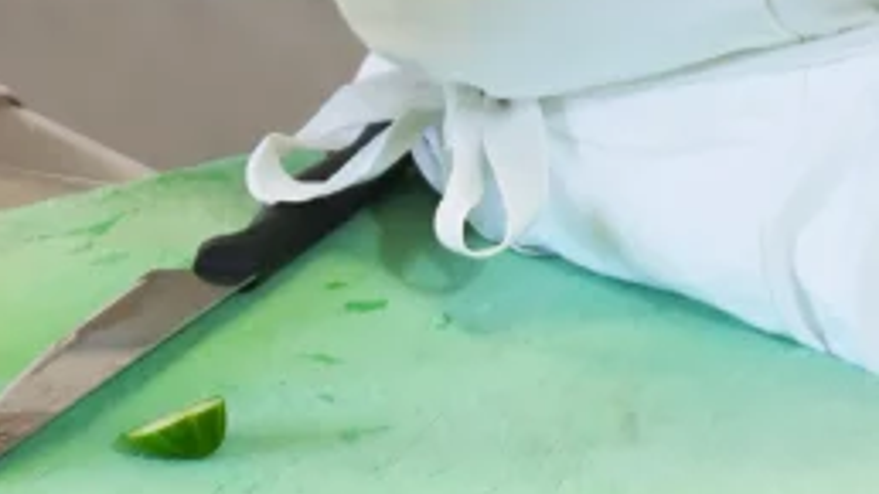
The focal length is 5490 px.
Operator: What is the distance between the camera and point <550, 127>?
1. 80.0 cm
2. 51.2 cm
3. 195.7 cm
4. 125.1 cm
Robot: 3
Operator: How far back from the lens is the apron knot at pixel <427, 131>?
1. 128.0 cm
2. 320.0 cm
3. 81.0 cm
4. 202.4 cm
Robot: 4
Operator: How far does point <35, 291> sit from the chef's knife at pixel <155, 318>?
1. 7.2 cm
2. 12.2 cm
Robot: 1
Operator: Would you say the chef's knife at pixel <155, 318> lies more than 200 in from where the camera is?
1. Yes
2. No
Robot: 2
